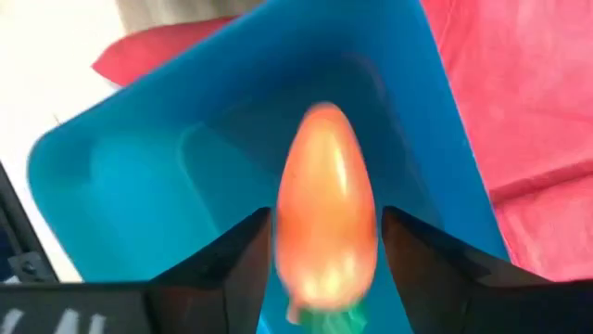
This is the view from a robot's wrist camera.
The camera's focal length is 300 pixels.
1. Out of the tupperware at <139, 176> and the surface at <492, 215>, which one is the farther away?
The tupperware at <139, 176>
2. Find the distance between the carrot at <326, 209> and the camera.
95 mm
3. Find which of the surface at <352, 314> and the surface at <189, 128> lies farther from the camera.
The surface at <189, 128>
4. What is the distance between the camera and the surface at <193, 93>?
105 mm
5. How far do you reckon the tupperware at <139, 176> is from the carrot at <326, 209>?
87 mm
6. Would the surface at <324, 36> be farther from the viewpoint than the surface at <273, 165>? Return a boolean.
False
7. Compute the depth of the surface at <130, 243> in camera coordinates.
117 mm
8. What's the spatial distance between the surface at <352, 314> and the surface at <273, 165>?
76 mm
